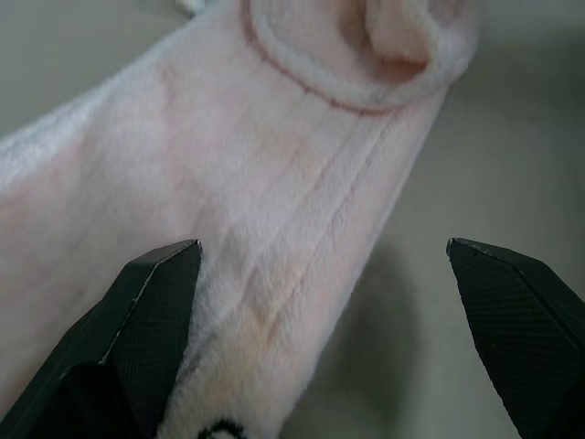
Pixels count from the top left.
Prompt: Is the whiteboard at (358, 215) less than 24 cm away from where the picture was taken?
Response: no whiteboard in view

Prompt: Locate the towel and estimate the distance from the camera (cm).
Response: (275, 183), 11.6 cm

